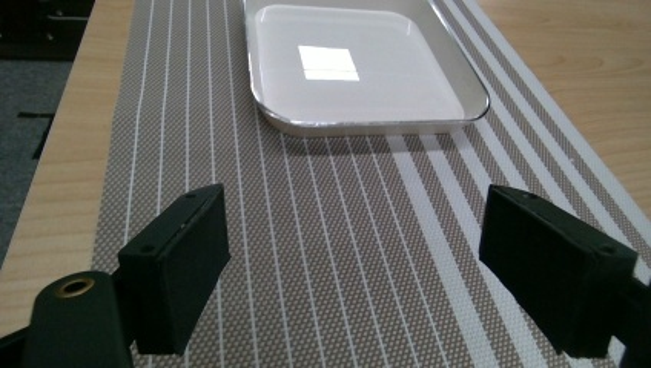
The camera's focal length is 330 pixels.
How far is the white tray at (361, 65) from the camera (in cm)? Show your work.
Physical span: about 15.2 cm
Edge pixels: (249, 68), (472, 68)
Span in the image = 472 - 249 = 223 px
Distance = focal length * physical span / span in the image = 330 * 15.2 / 223 = 22.5 cm
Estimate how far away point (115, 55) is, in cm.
20.5
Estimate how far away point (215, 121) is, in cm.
18.9
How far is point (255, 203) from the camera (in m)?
0.17
